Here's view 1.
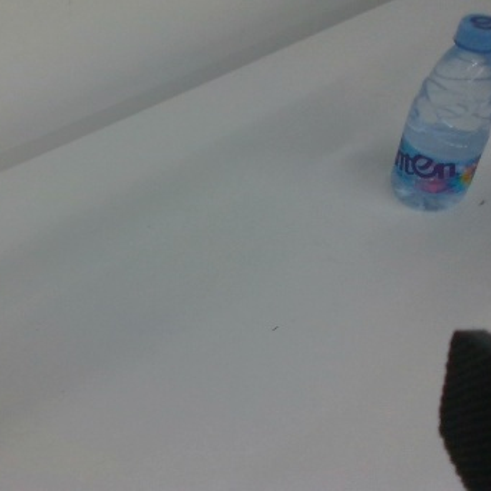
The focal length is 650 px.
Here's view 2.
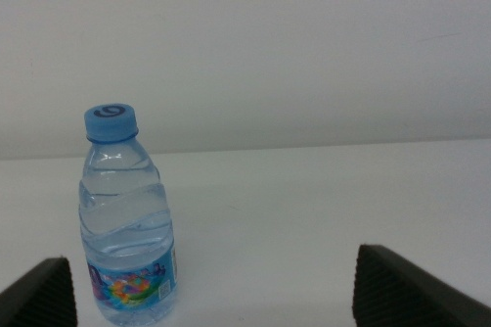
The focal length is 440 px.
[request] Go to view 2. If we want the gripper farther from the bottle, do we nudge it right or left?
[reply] Right.
